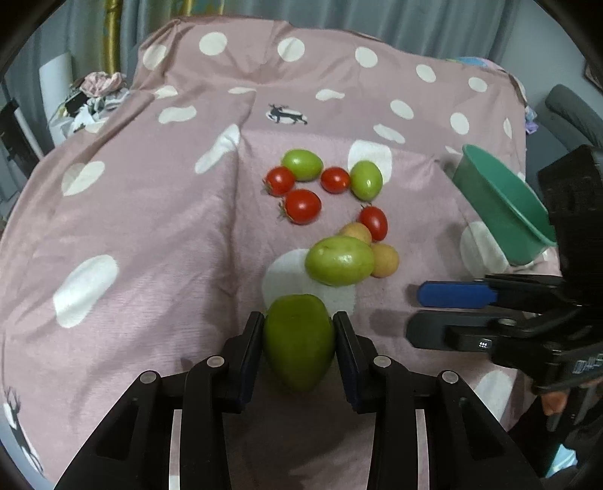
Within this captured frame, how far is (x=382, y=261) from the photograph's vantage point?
0.16 meters

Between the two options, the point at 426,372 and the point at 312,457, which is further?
the point at 426,372

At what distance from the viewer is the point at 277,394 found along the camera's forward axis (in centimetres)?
11.1

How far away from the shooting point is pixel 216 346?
4.14 inches

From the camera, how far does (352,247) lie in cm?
15.0

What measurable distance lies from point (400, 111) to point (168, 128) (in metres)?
0.52

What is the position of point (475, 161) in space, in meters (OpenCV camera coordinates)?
(0.290, -0.160, 0.279)

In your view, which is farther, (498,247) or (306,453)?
(498,247)

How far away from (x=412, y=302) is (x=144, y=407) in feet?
0.60

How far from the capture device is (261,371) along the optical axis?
0.387ft

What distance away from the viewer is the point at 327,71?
0.43 m

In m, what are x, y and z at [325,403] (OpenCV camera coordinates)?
(0.014, 0.083, 0.112)

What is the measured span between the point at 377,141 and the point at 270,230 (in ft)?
0.89

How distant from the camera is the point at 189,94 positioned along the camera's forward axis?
13.49 inches

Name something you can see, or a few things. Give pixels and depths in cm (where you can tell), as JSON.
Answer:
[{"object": "green plastic bowl", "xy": [501, 204]}, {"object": "red tomato", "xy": [374, 223], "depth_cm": 18.6}, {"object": "dark green fruit", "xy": [299, 341], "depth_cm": 9.5}]

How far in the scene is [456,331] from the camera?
8.1cm

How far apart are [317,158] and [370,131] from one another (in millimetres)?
214

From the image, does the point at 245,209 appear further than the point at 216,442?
Yes
